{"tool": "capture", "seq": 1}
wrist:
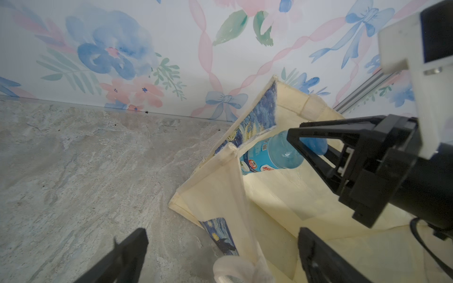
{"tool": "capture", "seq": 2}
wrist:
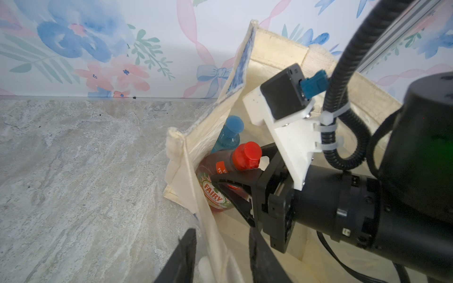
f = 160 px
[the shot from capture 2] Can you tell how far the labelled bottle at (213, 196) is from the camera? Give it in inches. The labelled bottle at (213, 196) lies at roughly 10.8 in from the camera.
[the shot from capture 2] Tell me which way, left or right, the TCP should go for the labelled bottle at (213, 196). To grasp the labelled bottle at (213, 196), the jaws have to slide left.
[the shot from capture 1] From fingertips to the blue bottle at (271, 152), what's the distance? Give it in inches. Straight-line range from the fingertips to the blue bottle at (271, 152): 5.9 in.
